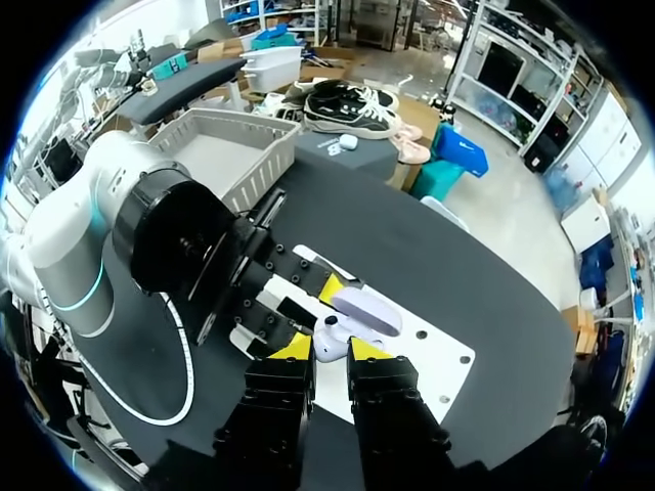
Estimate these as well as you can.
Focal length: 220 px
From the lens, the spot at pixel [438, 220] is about 32.6 centimetres away.
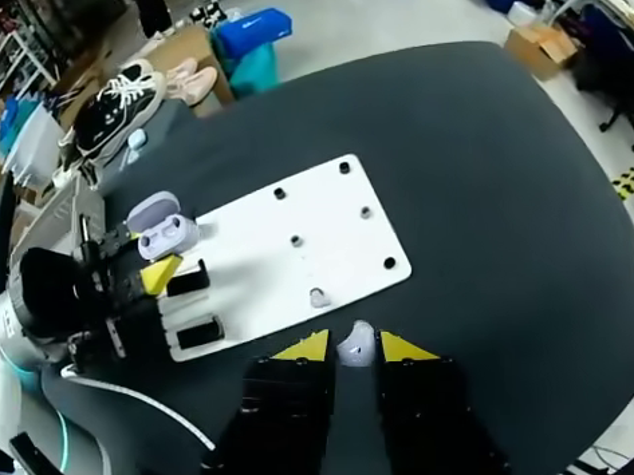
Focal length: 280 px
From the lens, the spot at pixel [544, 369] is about 22.1 centimetres away.
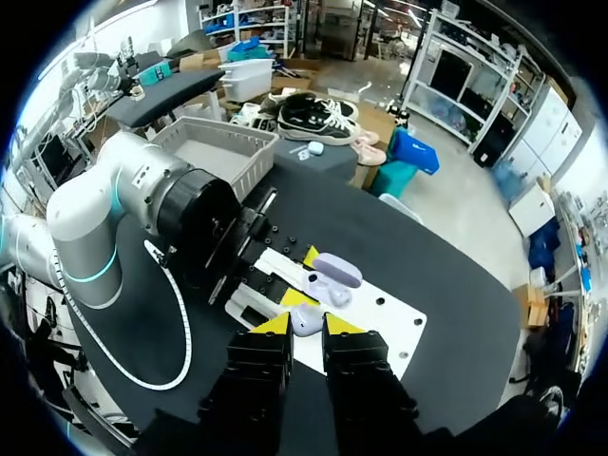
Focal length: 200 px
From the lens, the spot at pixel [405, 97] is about 207.0 centimetres away.
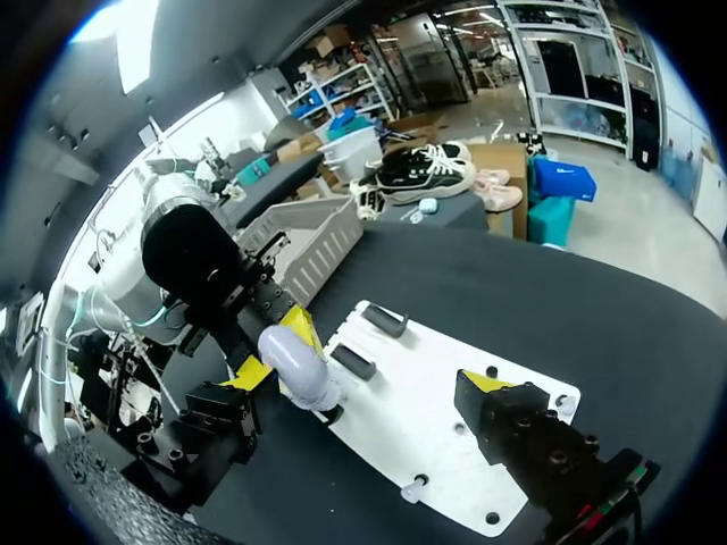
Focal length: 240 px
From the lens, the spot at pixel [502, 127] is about 224.6 centimetres away.
